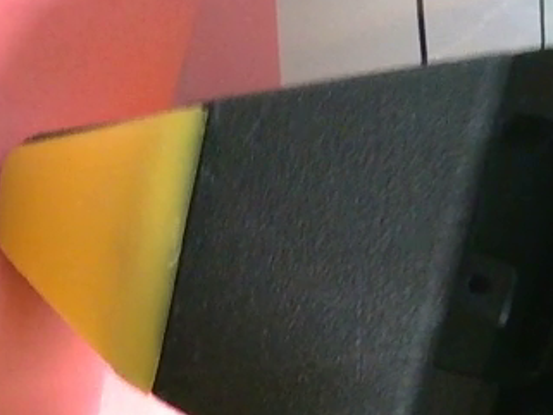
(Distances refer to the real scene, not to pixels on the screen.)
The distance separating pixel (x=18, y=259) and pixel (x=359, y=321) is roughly 5.0 centimetres.
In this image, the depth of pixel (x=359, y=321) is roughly 8.0 centimetres.
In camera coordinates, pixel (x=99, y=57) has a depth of 12.5 centimetres.
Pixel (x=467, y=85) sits 7.8 centimetres from the camera.
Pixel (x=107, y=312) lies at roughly 8.4 centimetres from the camera.
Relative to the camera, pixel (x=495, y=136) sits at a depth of 7.9 centimetres.
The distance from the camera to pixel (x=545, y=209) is 9.1 centimetres.
